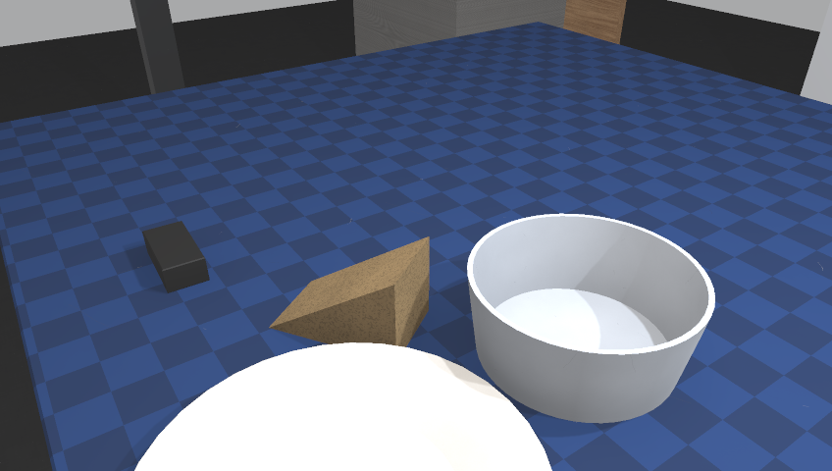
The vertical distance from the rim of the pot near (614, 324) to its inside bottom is 0.060 meters.
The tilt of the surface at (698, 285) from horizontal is 83°.
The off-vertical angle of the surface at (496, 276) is 8°.
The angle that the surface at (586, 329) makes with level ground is 0°.
